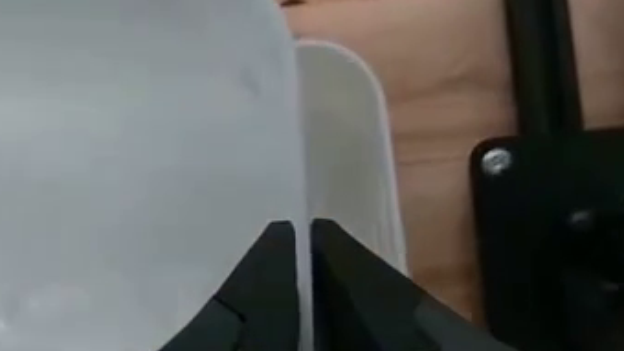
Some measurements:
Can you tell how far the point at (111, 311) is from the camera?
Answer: about 16.9 centimetres
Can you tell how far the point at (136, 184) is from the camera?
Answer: about 16.6 centimetres
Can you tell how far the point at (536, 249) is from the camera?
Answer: about 24.0 centimetres
